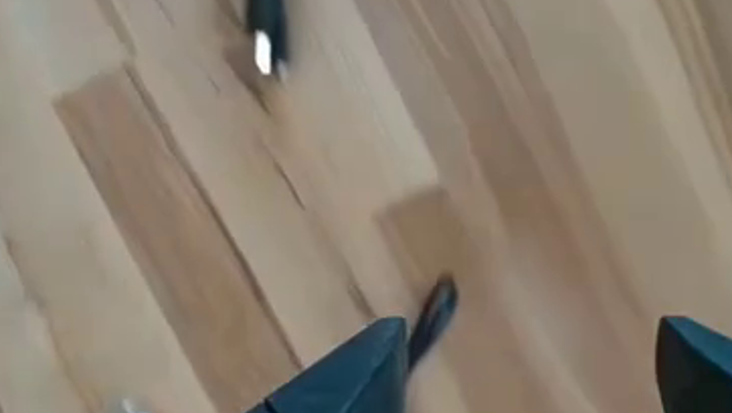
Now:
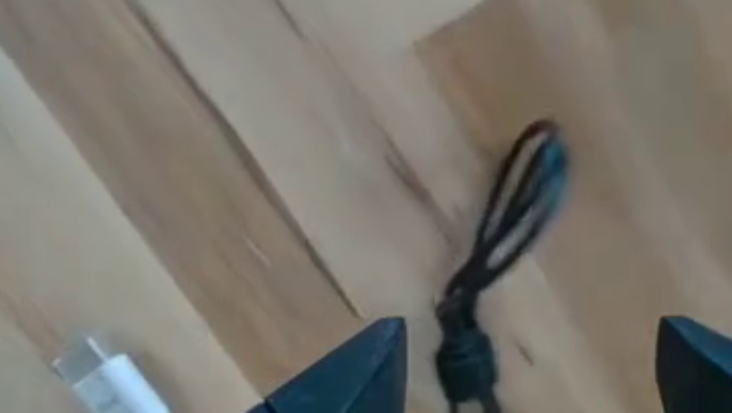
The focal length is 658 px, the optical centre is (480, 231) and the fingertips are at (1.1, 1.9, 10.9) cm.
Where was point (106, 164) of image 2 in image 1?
[157, 280]
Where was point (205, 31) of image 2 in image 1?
[237, 197]
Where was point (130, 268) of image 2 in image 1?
[161, 351]
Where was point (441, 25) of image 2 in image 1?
[392, 202]
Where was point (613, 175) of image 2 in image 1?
[502, 313]
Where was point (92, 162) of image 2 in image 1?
[147, 278]
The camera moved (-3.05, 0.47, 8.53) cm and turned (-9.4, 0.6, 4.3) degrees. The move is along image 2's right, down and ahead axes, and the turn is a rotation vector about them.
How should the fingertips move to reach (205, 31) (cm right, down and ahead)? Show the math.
In image 1: (237, 197)
Lens distortion: small
With the camera's turn undone = (237, 197) rotated by (9.4, -0.6, -4.3) degrees = (218, 106)
Disparity in y = 106 - 31 = 75 px
Pixels from centre = 106 - 231 = -125 px
Depth = (focal length * move down - pixels from centre * move ahead) / disparity = (658 * 0.47 - (-125) * 8.53) / 75 = (309.26 - (-1066.25)) / 75 = 1375.51 / 75 = 18.3 cm
Right of the camera = (x - centre x) * depth / focal length = (205 - 480) * 18.3 / 658 = -7.6 cm
Down from the camera = (y - centre y) * depth / focal length = (31 - 231) * 18.3 / 658 = -5.6 cm
From the fingertips = (right, down, depth) - fingertips = (-7.6, -5.6, 18.3) - (1.1, 1.9, 10.9) = (-8.7, -7.5, 7.4) cm
If I closed now, would that point be between the fingertips? no
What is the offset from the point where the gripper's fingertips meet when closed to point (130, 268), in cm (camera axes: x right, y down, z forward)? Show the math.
In image 1: (161, 351)
Lens distortion: small
With the camera's turn undone = (161, 351) rotated by (9.4, -0.6, -4.3) degrees = (164, 266)
Disparity in x = 164 - 130 = 34 px
Pixels from centre = 164 - 480 = -316 px
Depth = (focal length * move right - pixels from centre * move ahead) / disparity = (658 * (-3.05) - (-316) * 8.53) / 34 = (-2006.9 - (-2695.48)) / 34 = 688.58 / 34 = 20.3 cm
Right of the camera = (x - centre x) * depth / focal length = (130 - 480) * 20.3 / 658 = -10.8 cm
Down from the camera = (y - centre y) * depth / focal length = (268 - 231) * 20.3 / 658 = 1.1 cm
From the fingertips = (right, down, depth) - fingertips = (-10.8, 1.1, 20.3) - (1.1, 1.9, 10.9) = (-11.9, -0.8, 9.4) cm
If I closed now, would that point be between the fingertips? no
